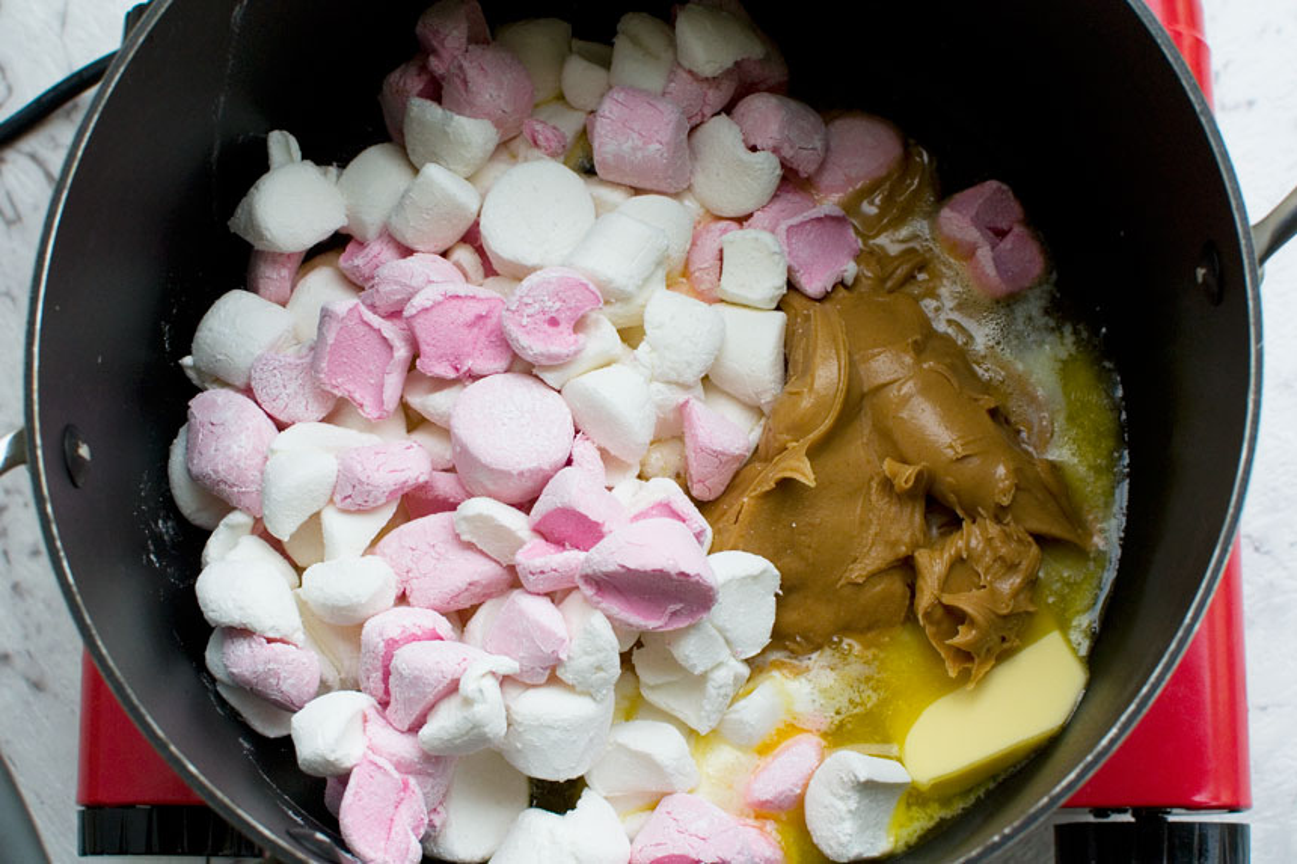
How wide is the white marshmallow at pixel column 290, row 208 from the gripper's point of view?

About 0.026 m.

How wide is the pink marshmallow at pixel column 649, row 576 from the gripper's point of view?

About 0.028 m.

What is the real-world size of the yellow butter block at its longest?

It's about 0.045 m long.

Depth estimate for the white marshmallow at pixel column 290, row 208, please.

It's 0.415 m away.

